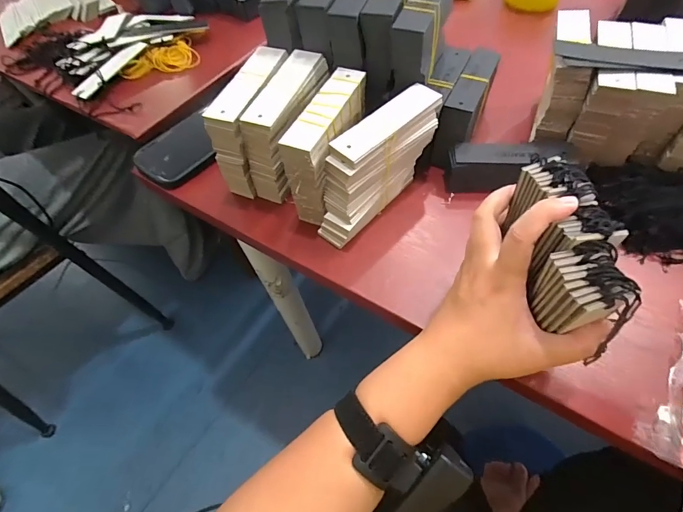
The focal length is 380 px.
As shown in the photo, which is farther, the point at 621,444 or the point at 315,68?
the point at 315,68

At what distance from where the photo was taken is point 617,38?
395mm

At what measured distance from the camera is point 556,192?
24.5 cm

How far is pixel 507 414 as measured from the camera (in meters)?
0.844

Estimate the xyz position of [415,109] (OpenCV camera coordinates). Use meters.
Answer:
(0.072, -0.140, 0.358)

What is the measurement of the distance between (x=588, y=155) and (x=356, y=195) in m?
0.269

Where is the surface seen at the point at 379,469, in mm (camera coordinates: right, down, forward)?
(27, 147, 261)

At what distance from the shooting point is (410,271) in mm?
385

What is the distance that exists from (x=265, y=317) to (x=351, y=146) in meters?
0.881

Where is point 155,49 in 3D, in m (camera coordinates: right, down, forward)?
(-0.287, -0.320, 0.603)

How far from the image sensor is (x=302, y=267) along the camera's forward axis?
39.2cm

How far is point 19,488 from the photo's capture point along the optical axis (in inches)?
38.98

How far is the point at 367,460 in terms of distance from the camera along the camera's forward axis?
0.850 feet

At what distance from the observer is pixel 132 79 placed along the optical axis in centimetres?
59.7

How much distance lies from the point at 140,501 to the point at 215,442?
0.204 metres

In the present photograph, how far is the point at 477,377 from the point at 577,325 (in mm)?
75

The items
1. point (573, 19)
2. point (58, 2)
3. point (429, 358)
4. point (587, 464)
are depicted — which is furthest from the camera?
point (58, 2)

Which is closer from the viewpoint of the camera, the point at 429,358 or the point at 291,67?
the point at 429,358

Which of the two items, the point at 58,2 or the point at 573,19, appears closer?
the point at 573,19

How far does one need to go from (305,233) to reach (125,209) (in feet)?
2.600

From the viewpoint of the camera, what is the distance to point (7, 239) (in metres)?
0.774

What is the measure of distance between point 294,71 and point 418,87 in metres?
0.130

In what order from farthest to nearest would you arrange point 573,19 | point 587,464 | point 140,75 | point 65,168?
1. point 65,168
2. point 140,75
3. point 573,19
4. point 587,464
